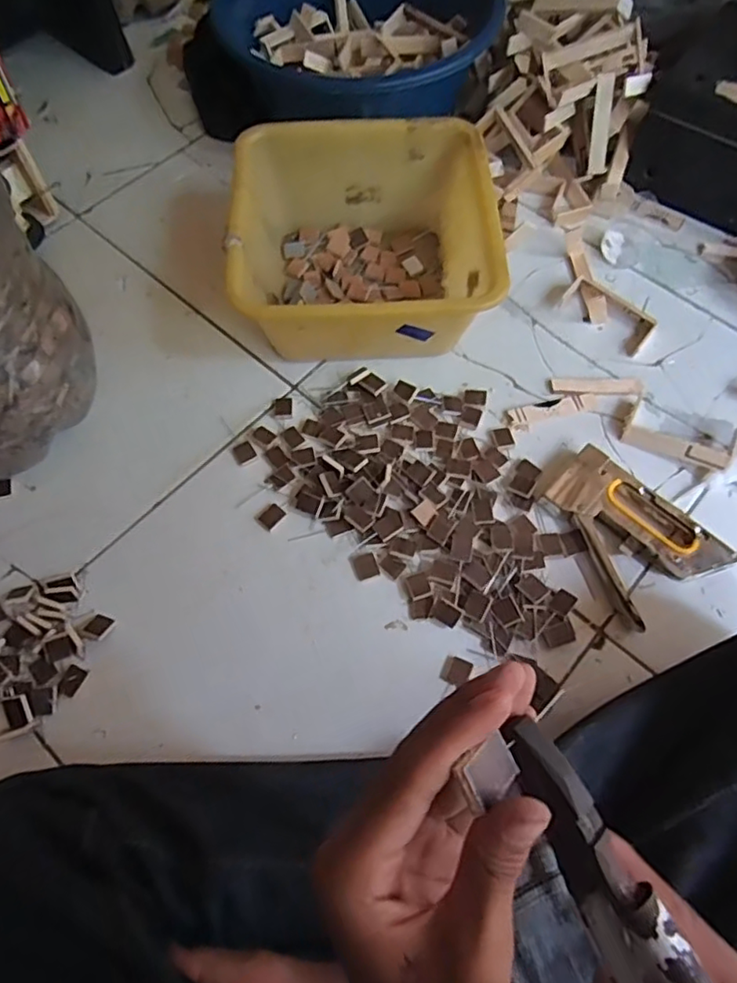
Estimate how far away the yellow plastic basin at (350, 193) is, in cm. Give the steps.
Edge pixels: (225, 242), (505, 244)
Real size ≈ 30.6 cm
Size in the image = √((505 - 225)² + (244 - 242)²) = 280 px
Focal length ≈ 610 px
Depth = focal length · real size / size in the image = 610 · 30.6 / 280 = 66.7 cm
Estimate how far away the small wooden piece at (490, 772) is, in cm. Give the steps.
Edge pixels: (461, 791), (513, 757)
Real size ≈ 2.3 cm
Size in the image = √((513 - 461)² + (791 - 757)²) = 62 px
Depth = focal length · real size / size in the image = 610 · 2.3 / 62 = 22.6 cm
